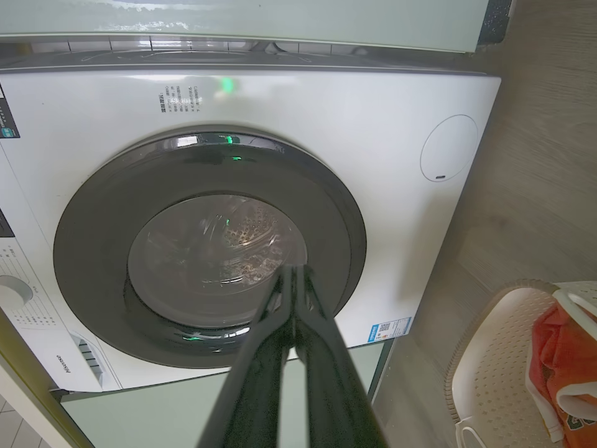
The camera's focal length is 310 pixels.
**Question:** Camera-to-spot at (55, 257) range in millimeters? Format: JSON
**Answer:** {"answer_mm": 405}

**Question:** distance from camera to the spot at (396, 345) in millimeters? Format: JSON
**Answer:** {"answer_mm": 780}

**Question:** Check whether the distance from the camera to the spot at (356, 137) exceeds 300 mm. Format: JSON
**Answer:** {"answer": true}

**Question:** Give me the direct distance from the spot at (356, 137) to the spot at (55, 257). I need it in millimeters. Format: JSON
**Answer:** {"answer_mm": 447}

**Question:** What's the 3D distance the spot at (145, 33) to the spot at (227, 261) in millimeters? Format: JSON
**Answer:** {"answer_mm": 341}

